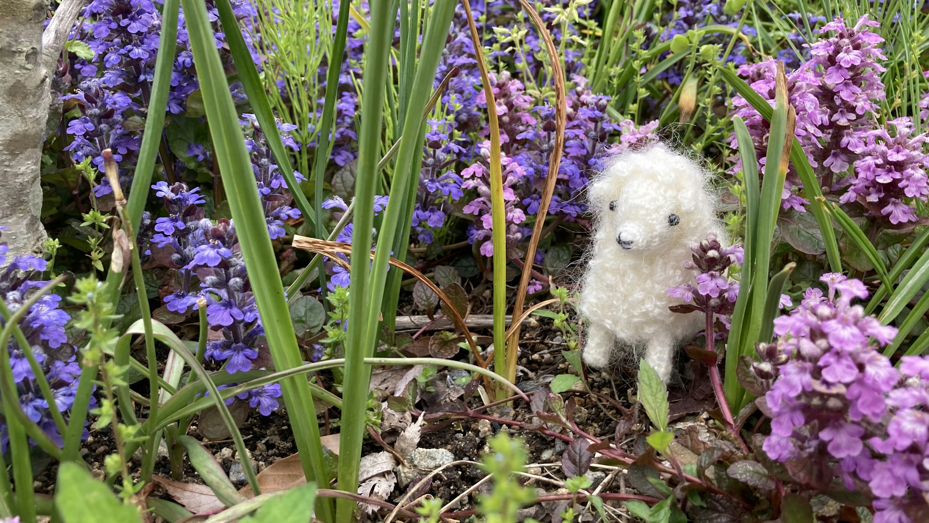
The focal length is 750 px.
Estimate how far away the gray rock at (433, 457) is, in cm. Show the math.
Edge pixels: (405, 458), (454, 460)
Actual size: about 2.1 cm
Size in pixels = sqrt((454 - 405)^2 + (460 - 458)^2) = 49 px
Depth = focal length * actual size / size in pixels = 750 * 2.1 / 49 = 32.1 cm
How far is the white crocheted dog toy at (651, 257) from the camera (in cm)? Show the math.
Edge pixels: (677, 152), (660, 378)
Actual size: about 10.0 cm
Size in pixels = sqrt((677 - 660)^2 + (378 - 152)^2) = 227 px
Depth = focal length * actual size / size in pixels = 750 * 10.0 / 227 = 33.0 cm
